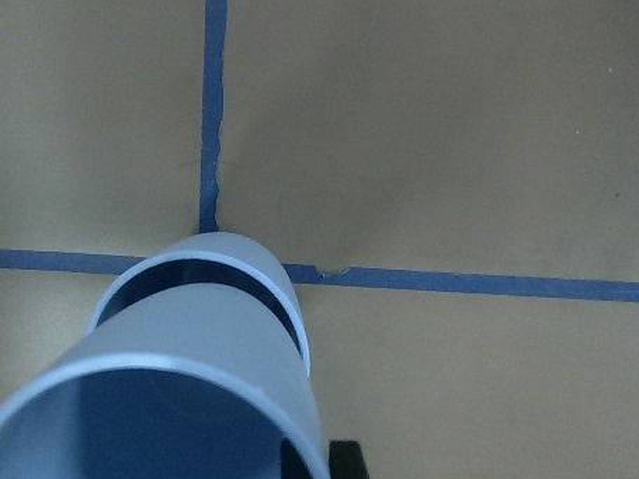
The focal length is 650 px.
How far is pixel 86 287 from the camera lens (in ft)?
1.05

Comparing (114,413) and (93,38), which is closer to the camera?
(114,413)

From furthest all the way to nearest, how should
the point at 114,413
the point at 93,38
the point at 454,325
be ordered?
the point at 454,325 → the point at 93,38 → the point at 114,413

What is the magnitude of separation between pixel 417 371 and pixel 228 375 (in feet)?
0.73

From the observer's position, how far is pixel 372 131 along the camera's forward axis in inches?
12.22

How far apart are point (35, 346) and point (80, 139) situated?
0.354 ft

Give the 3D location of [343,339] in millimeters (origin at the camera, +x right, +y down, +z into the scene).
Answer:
(12, 50, 328)

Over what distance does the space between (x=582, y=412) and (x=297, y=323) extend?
0.563ft

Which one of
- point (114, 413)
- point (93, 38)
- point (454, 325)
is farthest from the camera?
point (454, 325)

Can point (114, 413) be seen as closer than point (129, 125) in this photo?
Yes

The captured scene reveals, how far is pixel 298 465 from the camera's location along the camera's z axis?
14.3 cm

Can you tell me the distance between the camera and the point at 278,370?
0.516ft

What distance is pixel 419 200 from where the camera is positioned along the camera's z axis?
0.32 meters

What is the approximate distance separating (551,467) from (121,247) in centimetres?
24.6

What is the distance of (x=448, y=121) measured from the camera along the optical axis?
0.31m

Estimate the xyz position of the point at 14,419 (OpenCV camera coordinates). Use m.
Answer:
(-0.068, 0.040, 0.141)

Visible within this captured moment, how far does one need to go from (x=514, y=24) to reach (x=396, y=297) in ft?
0.45

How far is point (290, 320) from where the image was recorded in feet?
0.93

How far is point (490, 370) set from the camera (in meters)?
0.33

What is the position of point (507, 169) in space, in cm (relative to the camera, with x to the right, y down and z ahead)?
(8.8, -3.3, 31.6)

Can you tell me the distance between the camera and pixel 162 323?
0.15 m

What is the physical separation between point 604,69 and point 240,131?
6.67 inches
